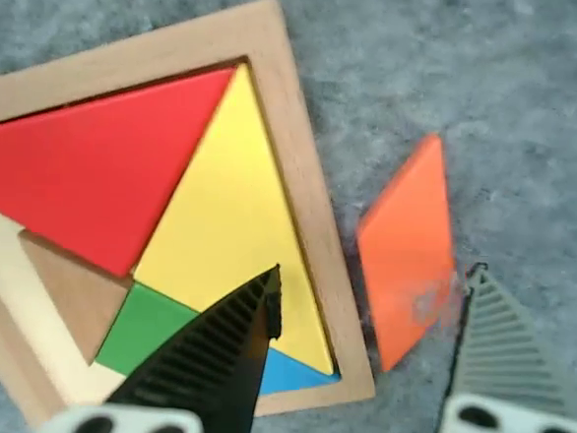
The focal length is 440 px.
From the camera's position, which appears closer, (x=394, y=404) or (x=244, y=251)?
(x=244, y=251)

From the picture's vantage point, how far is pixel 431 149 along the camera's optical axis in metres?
0.112

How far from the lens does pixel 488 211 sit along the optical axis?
0.123 meters

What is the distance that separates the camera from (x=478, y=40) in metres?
0.107

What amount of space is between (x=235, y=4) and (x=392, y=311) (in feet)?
0.308

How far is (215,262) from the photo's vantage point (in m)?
0.127

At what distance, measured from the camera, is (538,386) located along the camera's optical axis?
3.09 inches

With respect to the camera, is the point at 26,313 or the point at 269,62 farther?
the point at 26,313

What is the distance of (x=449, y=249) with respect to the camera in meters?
0.124

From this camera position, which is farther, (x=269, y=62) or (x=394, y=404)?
(x=394, y=404)

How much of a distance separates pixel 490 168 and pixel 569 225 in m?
0.029

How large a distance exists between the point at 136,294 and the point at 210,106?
0.063m

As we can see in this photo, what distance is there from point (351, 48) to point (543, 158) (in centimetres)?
5.9

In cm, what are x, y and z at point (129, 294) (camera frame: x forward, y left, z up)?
(13.5, 4.8, -2.4)

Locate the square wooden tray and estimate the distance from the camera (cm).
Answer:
[307,207], 11.8 cm

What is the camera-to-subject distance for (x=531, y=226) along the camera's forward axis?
12.4cm

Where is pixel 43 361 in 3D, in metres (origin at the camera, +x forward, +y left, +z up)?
(0.150, 0.081, -0.048)

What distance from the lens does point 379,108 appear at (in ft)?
0.376
